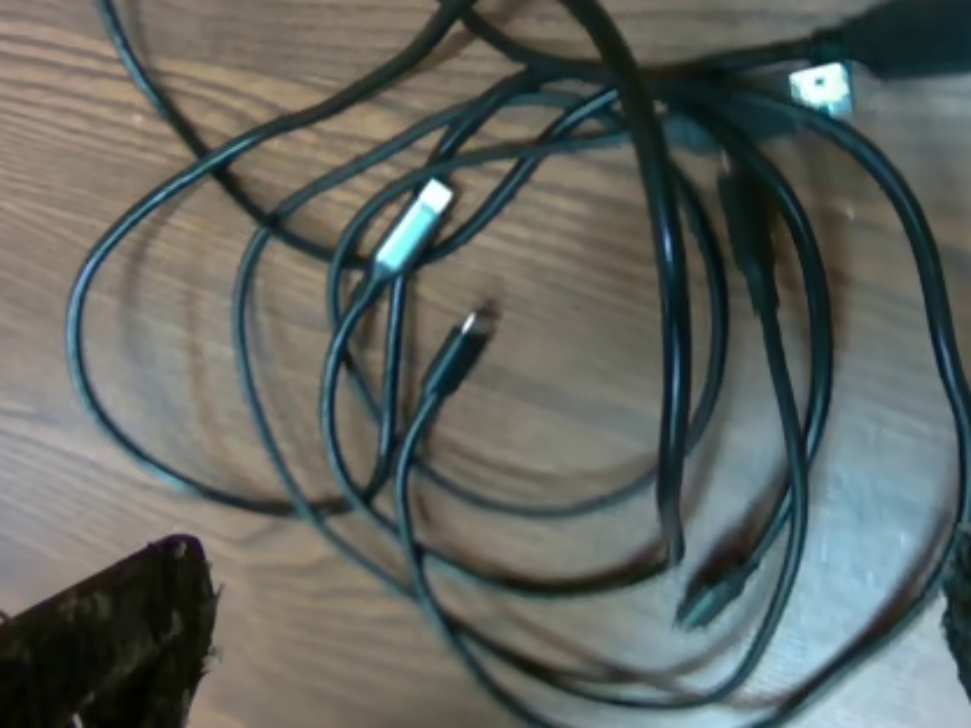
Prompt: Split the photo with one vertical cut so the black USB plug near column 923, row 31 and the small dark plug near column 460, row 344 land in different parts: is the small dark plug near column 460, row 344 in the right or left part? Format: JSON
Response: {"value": "left"}

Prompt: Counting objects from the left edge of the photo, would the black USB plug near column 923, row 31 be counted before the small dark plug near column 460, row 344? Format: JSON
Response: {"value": "no"}

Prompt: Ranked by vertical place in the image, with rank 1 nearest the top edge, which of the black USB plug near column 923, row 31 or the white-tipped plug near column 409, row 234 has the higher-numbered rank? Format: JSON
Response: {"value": "the white-tipped plug"}

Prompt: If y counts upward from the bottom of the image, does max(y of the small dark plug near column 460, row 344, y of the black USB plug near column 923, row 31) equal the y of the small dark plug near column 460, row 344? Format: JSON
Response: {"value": "no"}

